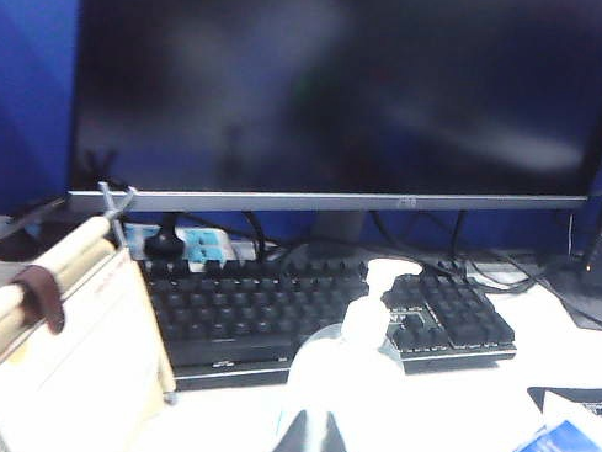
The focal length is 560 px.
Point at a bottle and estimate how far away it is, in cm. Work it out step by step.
Location: (347, 367)
Endpoints: (290, 367), (403, 378)
Size in the image = √((403 - 290)² + (378 - 367)²) = 114 px
True size ≈ 8.1 cm
Distance from the camera = focal length × true size / size in the image = 560 × 8.1 / 114 = 39.8 cm
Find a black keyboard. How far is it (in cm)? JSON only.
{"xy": [234, 320], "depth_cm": 49.0}
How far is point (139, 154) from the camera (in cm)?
41.9
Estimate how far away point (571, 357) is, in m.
0.634
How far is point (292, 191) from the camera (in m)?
0.500
